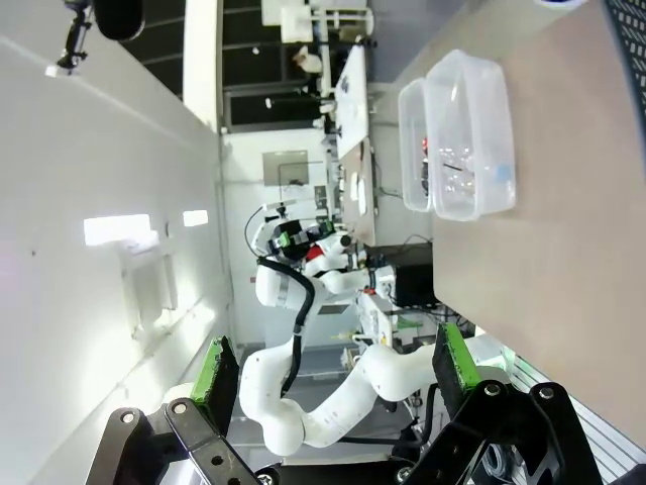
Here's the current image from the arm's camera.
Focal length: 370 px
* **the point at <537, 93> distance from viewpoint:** 1.7 feet.
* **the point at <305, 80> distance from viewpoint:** 16.8 feet.
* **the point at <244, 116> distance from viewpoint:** 16.8 feet.
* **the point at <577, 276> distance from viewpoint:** 1.5 feet.
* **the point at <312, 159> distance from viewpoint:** 17.2 feet.
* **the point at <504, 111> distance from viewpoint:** 2.1 feet.
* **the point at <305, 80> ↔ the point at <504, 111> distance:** 16.7 feet.
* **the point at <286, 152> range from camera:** 17.1 feet.
